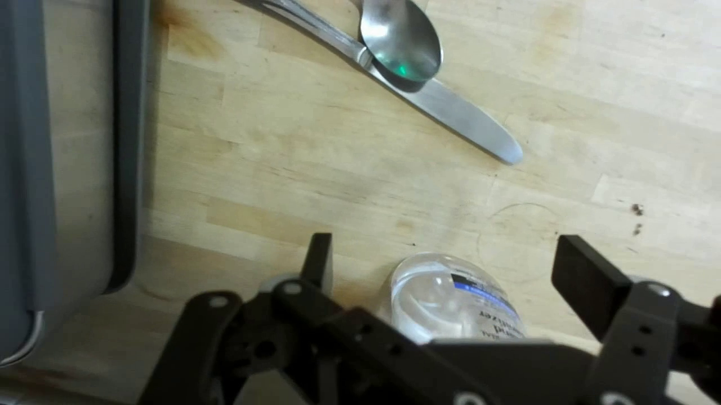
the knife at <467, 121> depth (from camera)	29.1 centimetres.
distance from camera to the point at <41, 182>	19.6 centimetres.
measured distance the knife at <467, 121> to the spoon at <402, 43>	7.0 centimetres.
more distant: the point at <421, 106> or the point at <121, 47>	The point at <421, 106>.
